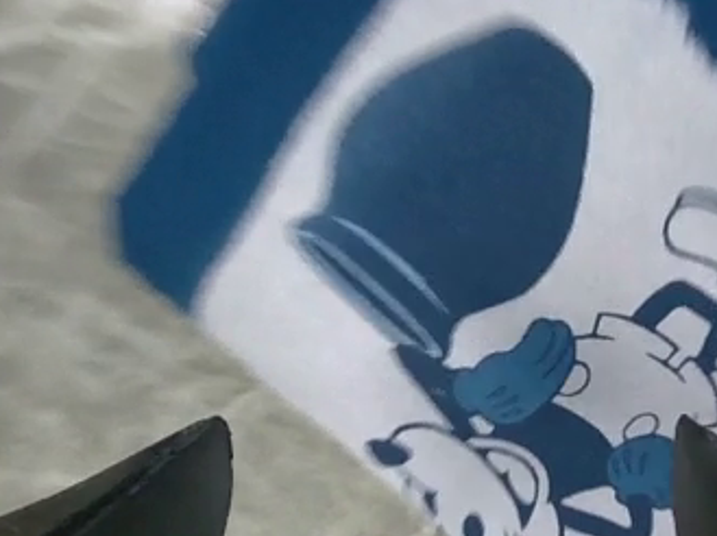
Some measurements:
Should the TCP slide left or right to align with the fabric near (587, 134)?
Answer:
right
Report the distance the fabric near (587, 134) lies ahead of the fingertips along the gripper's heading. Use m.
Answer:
about 0.078 m
